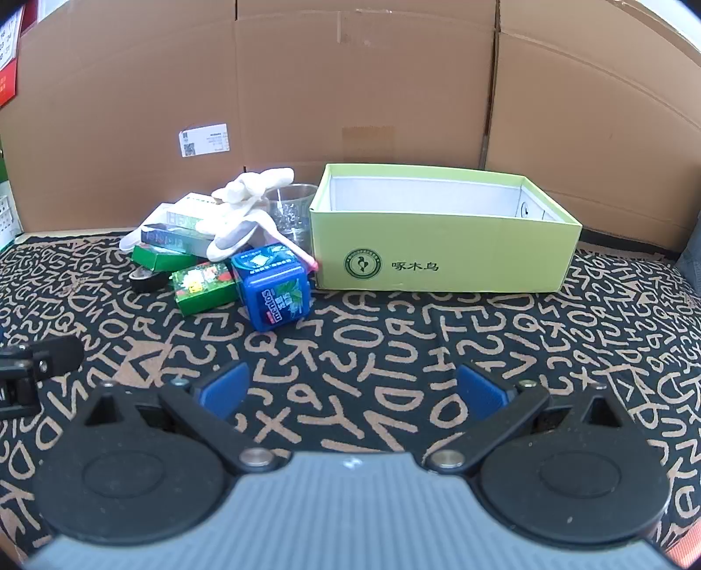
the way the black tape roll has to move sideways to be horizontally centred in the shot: right.
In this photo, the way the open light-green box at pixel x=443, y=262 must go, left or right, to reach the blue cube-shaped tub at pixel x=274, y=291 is left.
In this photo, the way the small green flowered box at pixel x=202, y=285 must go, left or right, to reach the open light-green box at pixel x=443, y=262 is right.
